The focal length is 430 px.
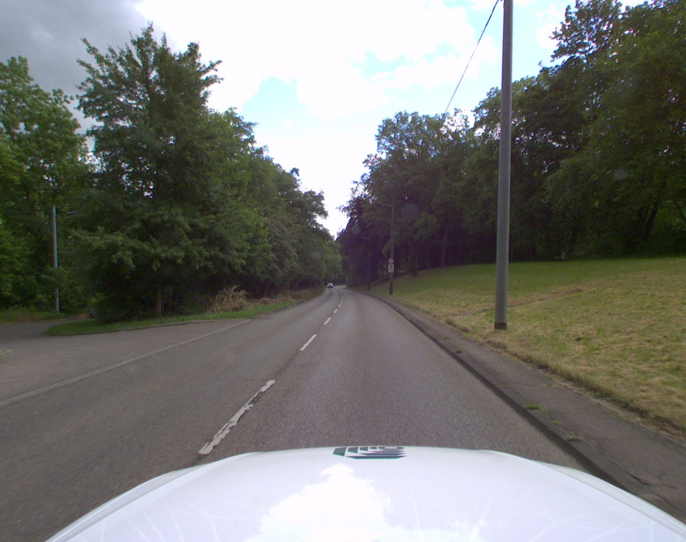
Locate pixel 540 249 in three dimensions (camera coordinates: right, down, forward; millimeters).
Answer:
(23773, -2485, 50801)

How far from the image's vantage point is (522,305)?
49.3 feet

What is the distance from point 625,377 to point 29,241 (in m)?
40.9

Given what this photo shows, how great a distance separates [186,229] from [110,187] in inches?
139

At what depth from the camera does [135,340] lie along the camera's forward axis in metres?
12.8

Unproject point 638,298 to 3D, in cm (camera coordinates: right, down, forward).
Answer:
(804, 75, 1132)

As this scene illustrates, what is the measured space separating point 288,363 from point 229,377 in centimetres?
129

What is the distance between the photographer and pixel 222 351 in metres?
10.2

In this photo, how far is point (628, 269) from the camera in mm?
18251

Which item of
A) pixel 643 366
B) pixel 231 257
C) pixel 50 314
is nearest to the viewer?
pixel 643 366

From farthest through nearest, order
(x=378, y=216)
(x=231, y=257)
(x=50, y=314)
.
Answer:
(x=378, y=216) > (x=50, y=314) > (x=231, y=257)

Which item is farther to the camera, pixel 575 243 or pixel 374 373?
pixel 575 243

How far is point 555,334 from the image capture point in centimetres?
925

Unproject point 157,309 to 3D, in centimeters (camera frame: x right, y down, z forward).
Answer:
(-868, 182, 2078)

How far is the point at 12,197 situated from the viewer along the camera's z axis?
35281 mm

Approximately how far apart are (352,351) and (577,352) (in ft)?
15.1

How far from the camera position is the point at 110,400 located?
597 centimetres

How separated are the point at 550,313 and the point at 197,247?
13935mm

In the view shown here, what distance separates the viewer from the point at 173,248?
1837 centimetres

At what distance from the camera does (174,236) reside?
1850 centimetres

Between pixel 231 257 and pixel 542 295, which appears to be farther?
pixel 231 257

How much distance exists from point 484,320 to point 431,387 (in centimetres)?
781

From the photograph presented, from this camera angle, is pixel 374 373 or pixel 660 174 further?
pixel 660 174
